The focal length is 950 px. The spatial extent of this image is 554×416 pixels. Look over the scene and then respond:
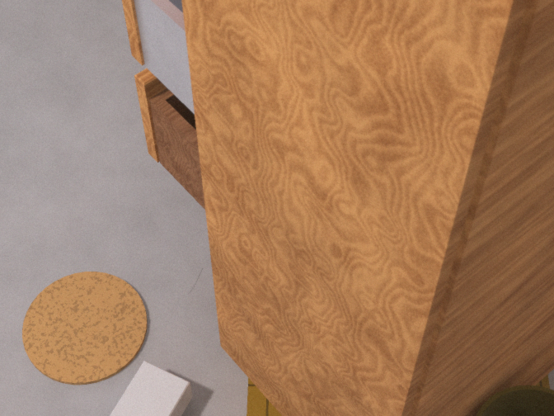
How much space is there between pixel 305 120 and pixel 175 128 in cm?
23.7

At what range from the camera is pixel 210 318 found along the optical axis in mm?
783

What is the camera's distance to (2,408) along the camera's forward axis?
738mm

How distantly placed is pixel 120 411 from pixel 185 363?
0.243 ft

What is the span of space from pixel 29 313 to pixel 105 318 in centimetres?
6.5

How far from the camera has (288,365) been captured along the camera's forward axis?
650mm

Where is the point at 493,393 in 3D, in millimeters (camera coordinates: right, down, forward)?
(147, 126, 653)

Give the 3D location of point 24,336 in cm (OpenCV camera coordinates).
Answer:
(-20.6, 10.5, 76.9)

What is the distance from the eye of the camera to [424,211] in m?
0.39

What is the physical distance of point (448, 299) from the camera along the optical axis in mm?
430

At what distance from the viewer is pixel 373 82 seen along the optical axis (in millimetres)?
364

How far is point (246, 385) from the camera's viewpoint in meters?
0.75

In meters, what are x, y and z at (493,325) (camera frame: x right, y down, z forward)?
(0.117, 0.063, 0.520)

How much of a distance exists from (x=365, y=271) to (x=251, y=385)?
31.0 cm

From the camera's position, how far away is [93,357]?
0.76 metres

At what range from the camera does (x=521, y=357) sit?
0.64 metres

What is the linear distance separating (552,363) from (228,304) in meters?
0.26
